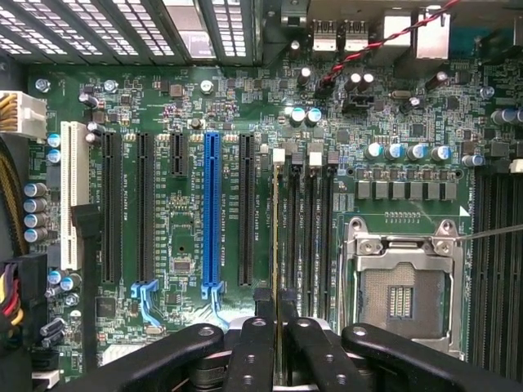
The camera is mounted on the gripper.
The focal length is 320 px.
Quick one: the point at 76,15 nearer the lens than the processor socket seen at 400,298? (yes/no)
yes

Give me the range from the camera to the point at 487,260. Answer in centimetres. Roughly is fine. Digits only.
20

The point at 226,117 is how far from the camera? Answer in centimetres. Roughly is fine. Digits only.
20

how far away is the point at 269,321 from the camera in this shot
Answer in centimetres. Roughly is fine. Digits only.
11

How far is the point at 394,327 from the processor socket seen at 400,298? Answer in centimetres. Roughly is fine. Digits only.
2

